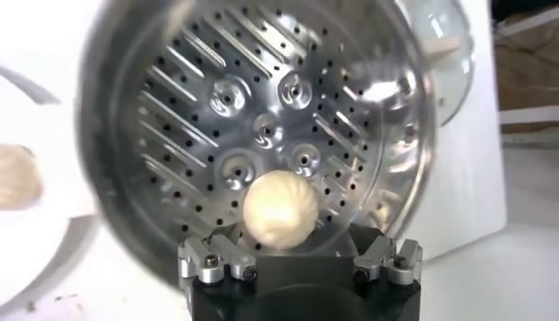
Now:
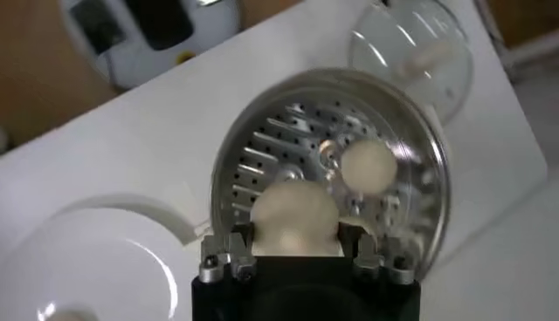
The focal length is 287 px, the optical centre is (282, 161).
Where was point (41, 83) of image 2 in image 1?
out of view
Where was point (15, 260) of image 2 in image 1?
out of view
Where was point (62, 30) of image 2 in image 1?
out of view
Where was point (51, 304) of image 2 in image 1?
out of view
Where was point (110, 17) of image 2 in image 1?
out of view
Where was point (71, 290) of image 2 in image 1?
out of view
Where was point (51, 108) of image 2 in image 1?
out of view
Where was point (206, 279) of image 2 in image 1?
on the gripper
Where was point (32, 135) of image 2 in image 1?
out of view
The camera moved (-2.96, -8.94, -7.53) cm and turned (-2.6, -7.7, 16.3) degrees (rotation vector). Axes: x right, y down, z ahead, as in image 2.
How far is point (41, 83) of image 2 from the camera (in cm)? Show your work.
Match in image 1: out of view, so can't triangulate
Depth ≈ 114.3 cm
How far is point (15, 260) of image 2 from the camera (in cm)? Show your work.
Match in image 1: out of view, so can't triangulate
Depth ≈ 44.0 cm
